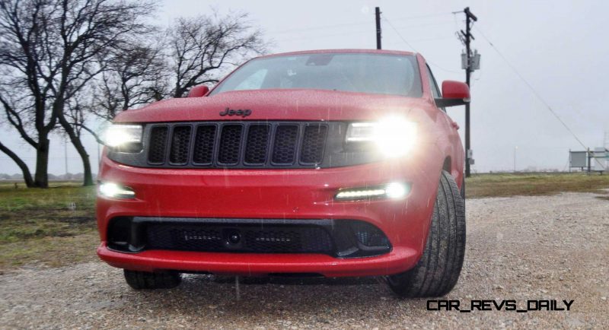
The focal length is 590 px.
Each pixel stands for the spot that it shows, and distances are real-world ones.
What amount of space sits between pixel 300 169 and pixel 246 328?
85 centimetres

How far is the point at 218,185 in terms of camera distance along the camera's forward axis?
297 centimetres

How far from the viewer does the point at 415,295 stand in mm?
3455

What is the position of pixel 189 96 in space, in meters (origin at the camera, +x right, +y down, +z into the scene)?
(-0.84, -0.50, 4.31)

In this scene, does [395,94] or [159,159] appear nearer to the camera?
[159,159]

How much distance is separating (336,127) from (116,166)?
1.25 m

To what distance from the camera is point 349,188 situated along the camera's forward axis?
2900mm

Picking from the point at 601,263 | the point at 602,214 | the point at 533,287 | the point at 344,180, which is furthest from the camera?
the point at 602,214

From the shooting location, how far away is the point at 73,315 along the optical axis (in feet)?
11.0

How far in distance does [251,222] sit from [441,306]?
4.13ft

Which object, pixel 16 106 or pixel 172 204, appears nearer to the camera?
pixel 172 204

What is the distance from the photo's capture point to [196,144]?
10.2ft

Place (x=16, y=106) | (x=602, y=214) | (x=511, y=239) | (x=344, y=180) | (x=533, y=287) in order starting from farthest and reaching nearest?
(x=16, y=106) → (x=602, y=214) → (x=511, y=239) → (x=533, y=287) → (x=344, y=180)

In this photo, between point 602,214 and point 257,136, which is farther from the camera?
point 602,214

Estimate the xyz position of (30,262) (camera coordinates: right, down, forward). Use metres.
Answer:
(-2.50, 0.89, 5.40)

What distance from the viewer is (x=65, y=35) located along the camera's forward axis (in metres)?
26.0

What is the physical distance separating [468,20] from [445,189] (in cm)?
3081

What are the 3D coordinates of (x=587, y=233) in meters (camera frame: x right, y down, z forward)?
(3.18, 0.77, 6.66)

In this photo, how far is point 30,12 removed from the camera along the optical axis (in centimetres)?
2522

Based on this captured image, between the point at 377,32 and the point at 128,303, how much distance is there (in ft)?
85.7

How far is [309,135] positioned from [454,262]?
113 cm

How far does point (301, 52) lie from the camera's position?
4.79 m

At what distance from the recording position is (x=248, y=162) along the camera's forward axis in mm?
3008
